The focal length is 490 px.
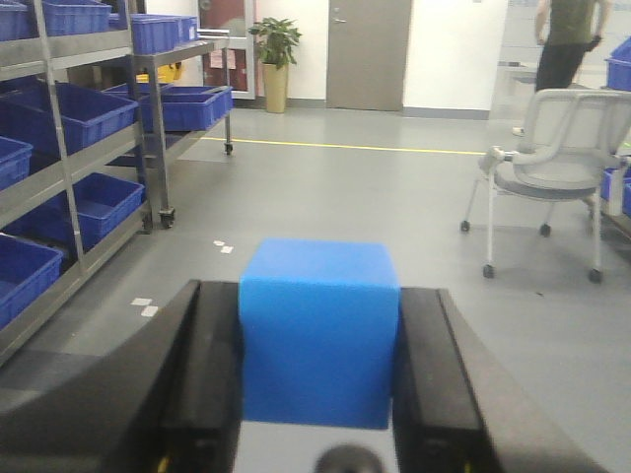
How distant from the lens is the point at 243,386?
0.325ft

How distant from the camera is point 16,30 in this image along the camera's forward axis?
1492mm

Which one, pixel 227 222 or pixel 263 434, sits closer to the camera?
pixel 263 434

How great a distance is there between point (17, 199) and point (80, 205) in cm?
80.9

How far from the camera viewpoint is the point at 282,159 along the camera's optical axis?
370.9 centimetres

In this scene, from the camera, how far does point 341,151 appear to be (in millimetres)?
3940

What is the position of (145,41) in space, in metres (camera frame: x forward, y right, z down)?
(2.326, -0.743, -0.816)

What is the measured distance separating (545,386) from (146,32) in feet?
7.235

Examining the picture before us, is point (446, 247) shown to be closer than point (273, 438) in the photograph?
No

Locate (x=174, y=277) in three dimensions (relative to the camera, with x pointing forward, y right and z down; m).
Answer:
(2.088, -0.548, 0.276)

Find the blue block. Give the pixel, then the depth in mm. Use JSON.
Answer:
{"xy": [318, 346], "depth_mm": 97}

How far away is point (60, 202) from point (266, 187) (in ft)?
4.913

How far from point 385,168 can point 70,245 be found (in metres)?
2.282

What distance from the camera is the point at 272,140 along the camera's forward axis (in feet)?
13.788

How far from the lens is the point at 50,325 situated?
1771 millimetres

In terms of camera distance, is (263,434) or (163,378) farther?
(263,434)

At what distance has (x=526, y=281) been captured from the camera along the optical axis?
83.20 inches

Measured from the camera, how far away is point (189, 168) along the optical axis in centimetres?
346.2
